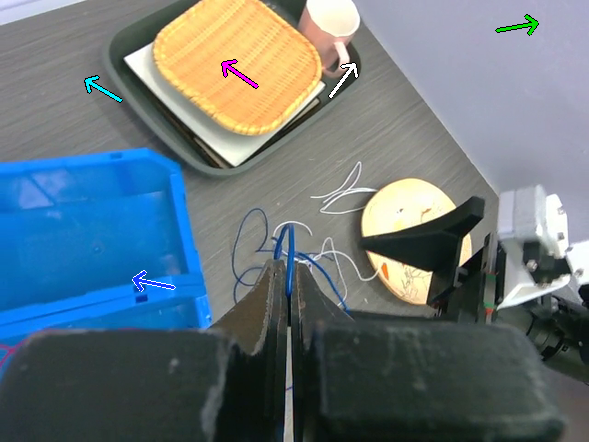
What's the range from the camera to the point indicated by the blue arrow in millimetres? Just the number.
446

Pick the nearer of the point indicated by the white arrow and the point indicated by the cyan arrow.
point indicated by the cyan arrow

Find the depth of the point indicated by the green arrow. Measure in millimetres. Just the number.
525

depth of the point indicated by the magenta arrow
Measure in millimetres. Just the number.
498

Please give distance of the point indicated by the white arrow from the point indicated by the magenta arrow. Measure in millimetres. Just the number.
217

